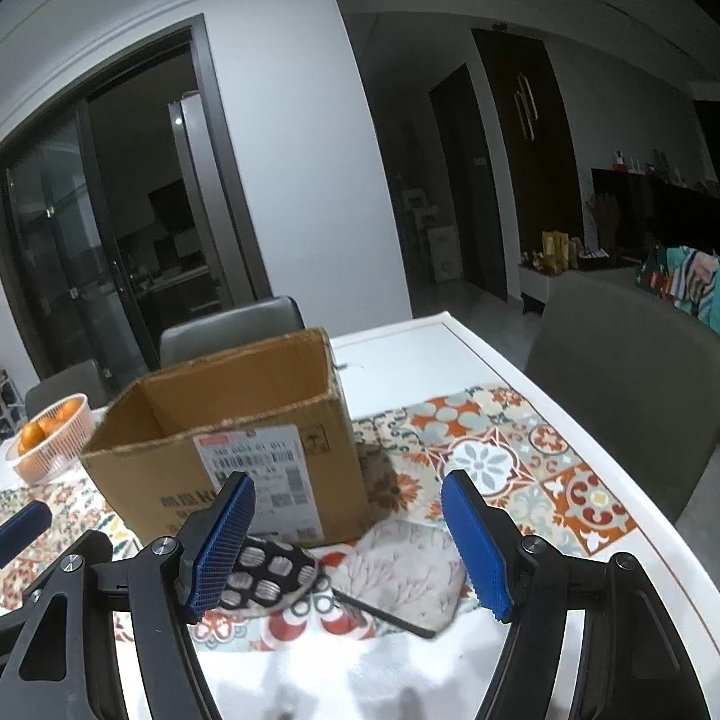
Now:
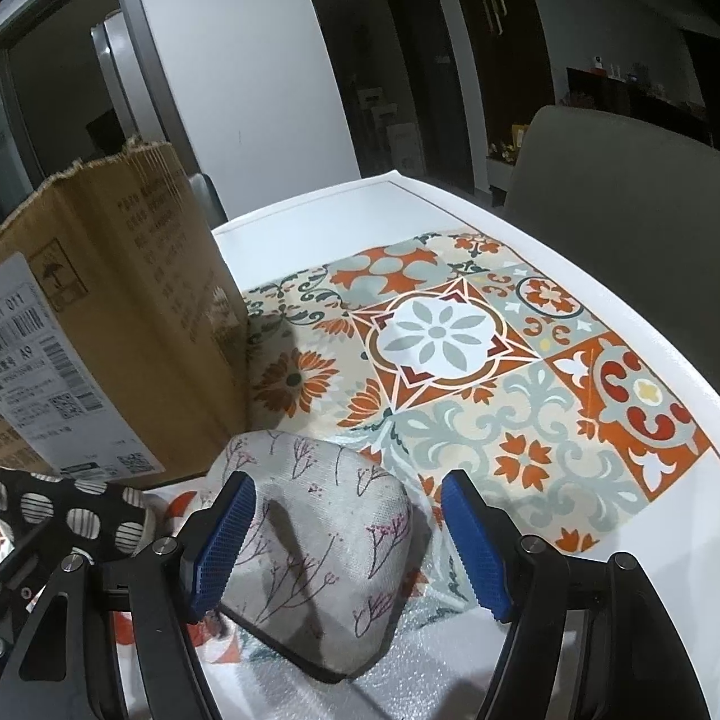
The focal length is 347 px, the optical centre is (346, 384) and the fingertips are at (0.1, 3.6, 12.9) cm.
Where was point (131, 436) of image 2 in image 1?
[315, 519]
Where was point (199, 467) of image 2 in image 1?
[344, 538]
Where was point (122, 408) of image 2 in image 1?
[319, 505]
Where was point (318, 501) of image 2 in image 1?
[423, 552]
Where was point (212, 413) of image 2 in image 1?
[366, 510]
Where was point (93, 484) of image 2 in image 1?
[285, 544]
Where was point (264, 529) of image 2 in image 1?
[395, 566]
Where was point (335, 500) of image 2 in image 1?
[431, 552]
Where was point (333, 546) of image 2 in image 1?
[430, 572]
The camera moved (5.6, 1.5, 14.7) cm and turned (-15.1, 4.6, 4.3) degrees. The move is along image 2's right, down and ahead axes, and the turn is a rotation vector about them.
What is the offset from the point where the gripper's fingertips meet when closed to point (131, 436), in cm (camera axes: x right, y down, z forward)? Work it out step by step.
Same point in image 1: (315, 519)
Lens distortion: too large to triangulate
Depth ≈ 13.4 cm
Right of the camera ≈ -9.7 cm
Down from the camera ≈ 2.4 cm
Offset = (right, down, depth) - fingertips = (-9.7, 2.4, 13.4) - (0.1, 3.6, 12.9) = (-9.8, -1.2, 0.5) cm
Would the fingertips close on that exact spot? no
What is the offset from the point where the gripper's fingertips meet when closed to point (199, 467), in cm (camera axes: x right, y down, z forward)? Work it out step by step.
Same point in image 1: (344, 538)
Lens distortion: too large to triangulate
Depth ≈ 15.9 cm
Right of the camera ≈ -7.4 cm
Down from the camera ≈ 4.2 cm
Offset = (right, down, depth) - fingertips = (-7.4, 4.2, 15.9) - (0.1, 3.6, 12.9) = (-7.5, 0.6, 3.0) cm
Would the fingertips close on that exact spot? no
